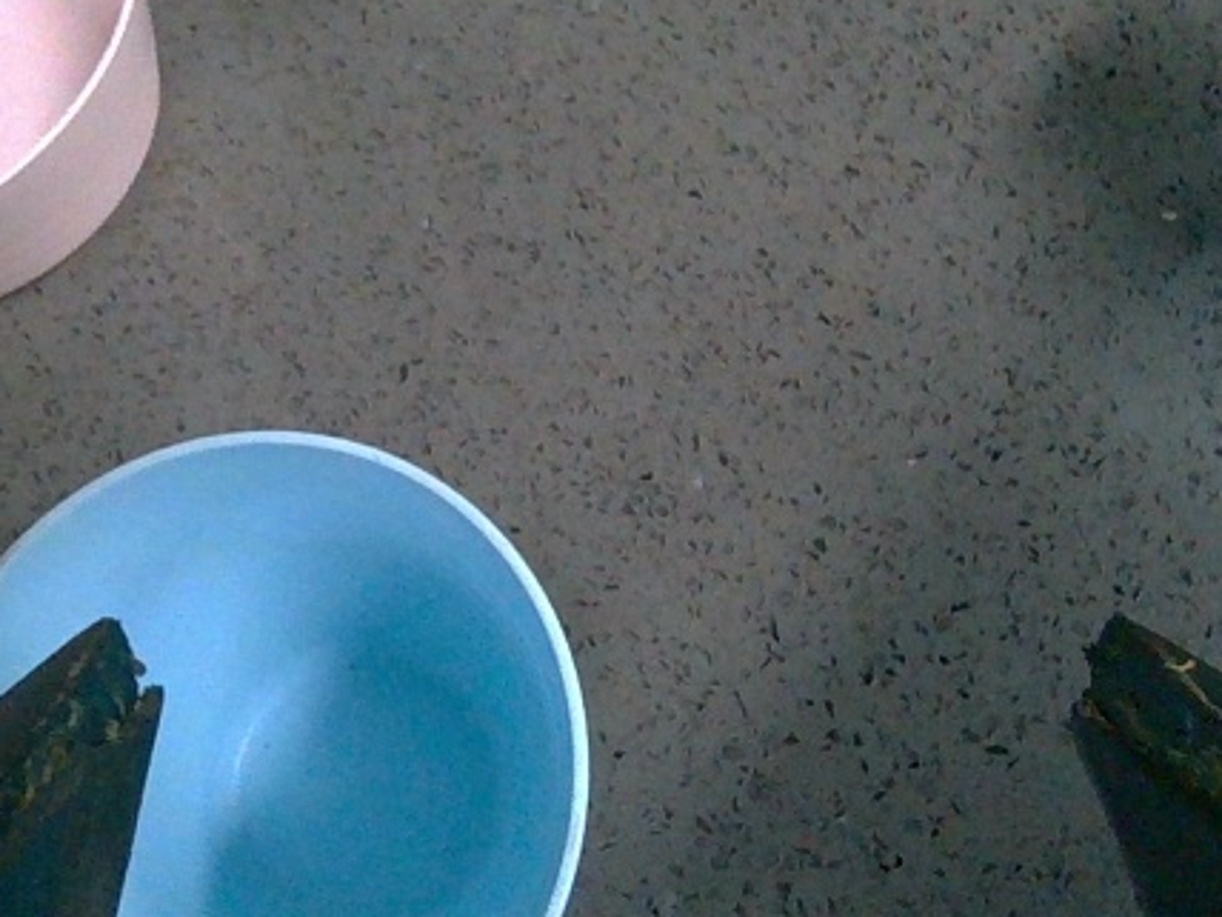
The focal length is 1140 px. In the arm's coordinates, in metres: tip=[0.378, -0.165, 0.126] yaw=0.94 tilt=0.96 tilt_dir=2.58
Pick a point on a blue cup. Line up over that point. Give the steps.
Blue cup: at (361, 829)
Going straight down, the gripper lands at: (590, 694)
Error right in the image ≈ -0.040 m
Error up in the image ≈ -0.009 m
Image right, in the arm's axes = (cos(yaw), sin(yaw)) = (cos(0.94), sin(0.94)) = (0.590, 0.808)
Image up, in the arm's axes = (-sin(yaw), cos(yaw)) = (-0.808, 0.590)
Move = error right × image right + error up × image up = -0.040 × (0.590, 0.808) + (-0.009) × (-0.808, 0.590) = (-0.016, -0.038) m
Goal = tip + move = (0.378, -0.165) + (-0.016, -0.038) = (0.362, -0.203) m
Distance to move = √((-0.016)² + (-0.038)²) = 0.041 m
Lined up before the move (within 0.02 m)? 0.041 ≥ 0.02, so no
